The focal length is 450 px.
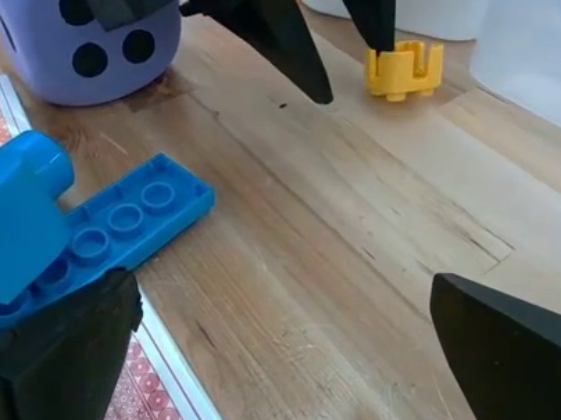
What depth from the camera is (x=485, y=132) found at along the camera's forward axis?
0.776ft

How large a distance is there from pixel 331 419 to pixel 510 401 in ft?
0.225

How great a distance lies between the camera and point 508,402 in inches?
3.30

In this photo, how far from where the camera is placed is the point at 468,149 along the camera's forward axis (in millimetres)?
227

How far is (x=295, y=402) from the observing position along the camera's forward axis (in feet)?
0.465

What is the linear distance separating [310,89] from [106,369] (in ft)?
0.536

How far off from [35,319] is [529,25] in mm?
248

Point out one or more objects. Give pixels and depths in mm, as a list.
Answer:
- purple die (77, 24): 190 mm
- blue brick (36, 232): 133 mm

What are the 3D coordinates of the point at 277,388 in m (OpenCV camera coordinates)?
(-0.001, 0.057, 0.144)

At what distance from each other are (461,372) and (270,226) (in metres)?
0.102

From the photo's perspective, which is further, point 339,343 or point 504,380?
point 339,343

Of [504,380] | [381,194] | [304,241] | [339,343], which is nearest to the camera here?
[504,380]

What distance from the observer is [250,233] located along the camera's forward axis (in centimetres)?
18.3

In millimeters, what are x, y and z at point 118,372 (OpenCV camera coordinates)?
(-34, 35, 93)

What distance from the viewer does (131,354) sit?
0.127 m

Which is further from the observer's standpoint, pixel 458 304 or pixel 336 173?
pixel 336 173

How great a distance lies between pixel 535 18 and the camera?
22.4 cm

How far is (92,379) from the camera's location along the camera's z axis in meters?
0.081
